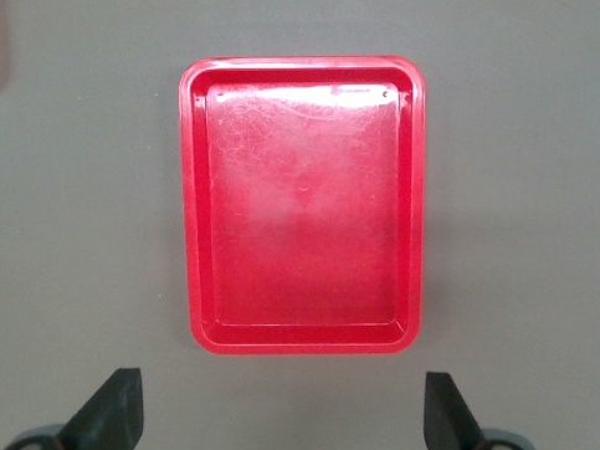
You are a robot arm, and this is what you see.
(1) From the camera, how far is the spot at pixel x=290, y=328? No need to be exact.
Solution: Close to 0.58 metres.
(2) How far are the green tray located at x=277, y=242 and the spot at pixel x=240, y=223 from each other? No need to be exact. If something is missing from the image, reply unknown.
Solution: unknown
(3) Compute the depth of the spot at pixel x=533, y=190 in camera coordinates. No need to be exact.
Solution: Maybe 0.54 metres.
(4) What's the length of the vector from the spot at pixel x=47, y=117 to the tray located at x=190, y=203? No need to be exact. If something is missing from the image, reply unknown.
Solution: 0.20 metres or so.
